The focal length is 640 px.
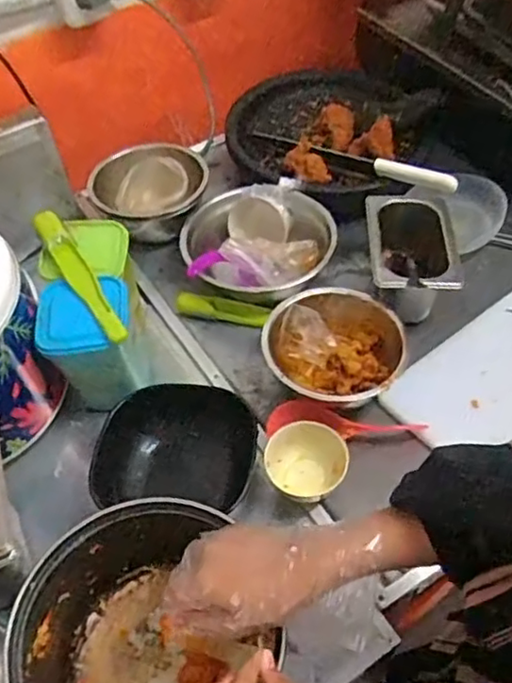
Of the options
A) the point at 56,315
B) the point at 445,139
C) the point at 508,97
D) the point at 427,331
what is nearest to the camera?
the point at 56,315

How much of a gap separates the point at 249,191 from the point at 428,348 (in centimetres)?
33.7

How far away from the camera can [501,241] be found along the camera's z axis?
3.230 feet

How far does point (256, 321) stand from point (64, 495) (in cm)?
33.8

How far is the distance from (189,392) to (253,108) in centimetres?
58.5

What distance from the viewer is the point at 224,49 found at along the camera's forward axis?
53.60 inches

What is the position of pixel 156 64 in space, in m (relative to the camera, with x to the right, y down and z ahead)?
(-0.170, -0.473, 1.165)

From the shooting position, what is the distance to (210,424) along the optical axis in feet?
2.515

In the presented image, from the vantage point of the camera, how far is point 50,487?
79.0 cm

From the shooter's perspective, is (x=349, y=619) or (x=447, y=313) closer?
(x=349, y=619)

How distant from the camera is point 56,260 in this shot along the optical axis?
0.755m

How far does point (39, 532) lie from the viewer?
736mm

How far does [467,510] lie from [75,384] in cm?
48.5

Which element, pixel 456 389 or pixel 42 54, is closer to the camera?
pixel 456 389

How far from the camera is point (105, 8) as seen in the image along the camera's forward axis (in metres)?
1.051

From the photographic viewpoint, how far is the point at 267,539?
0.484m

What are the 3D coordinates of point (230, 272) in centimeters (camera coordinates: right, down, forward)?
(-3.4, -9.5, 91.8)

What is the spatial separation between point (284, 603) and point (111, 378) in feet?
1.317

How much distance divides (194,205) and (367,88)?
0.405 metres

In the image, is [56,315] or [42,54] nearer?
[56,315]

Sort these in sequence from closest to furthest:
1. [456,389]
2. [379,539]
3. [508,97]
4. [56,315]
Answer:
[379,539]
[56,315]
[456,389]
[508,97]

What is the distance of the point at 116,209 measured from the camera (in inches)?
36.99

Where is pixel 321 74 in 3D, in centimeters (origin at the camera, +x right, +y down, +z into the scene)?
(11.6, -46.4, 116.3)
